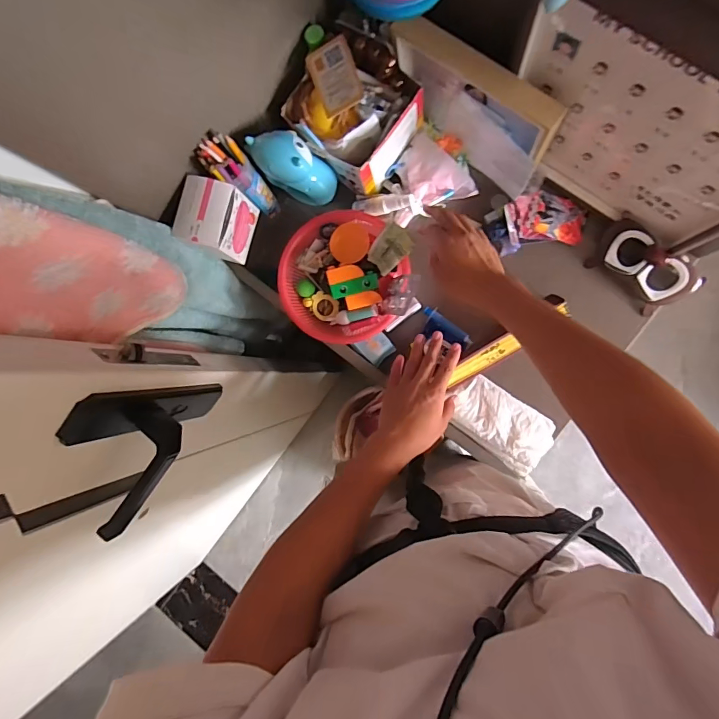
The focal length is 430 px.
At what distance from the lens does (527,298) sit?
42.1 cm

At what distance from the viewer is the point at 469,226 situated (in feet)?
1.683

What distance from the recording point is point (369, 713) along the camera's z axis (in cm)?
21.8

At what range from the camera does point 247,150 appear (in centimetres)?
54.1

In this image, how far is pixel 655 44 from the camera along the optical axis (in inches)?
14.05

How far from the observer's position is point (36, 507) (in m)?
0.388

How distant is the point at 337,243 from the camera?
60.0cm

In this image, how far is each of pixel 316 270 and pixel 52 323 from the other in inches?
12.39

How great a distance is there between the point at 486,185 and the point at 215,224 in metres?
0.372

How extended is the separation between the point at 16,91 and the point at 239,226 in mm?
237

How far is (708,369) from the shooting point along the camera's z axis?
1118mm

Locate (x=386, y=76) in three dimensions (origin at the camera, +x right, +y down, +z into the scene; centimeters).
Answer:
(3.3, -35.1, 53.8)

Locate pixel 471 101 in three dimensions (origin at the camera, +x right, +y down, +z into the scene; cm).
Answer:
(13.7, -31.5, 52.8)

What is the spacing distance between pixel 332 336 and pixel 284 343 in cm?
60.9

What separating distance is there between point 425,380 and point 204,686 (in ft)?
1.197

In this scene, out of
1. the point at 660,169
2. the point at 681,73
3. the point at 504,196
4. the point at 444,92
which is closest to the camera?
the point at 681,73

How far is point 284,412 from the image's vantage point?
36.86 inches

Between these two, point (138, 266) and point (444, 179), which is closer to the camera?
point (138, 266)

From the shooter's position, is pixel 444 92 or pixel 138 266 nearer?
pixel 138 266

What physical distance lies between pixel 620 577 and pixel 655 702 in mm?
94

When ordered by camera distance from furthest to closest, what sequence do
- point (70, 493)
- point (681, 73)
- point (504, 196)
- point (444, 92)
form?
point (504, 196) > point (444, 92) > point (70, 493) > point (681, 73)

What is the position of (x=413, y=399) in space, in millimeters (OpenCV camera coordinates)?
(65, 48, 515)

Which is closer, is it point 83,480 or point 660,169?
point 83,480
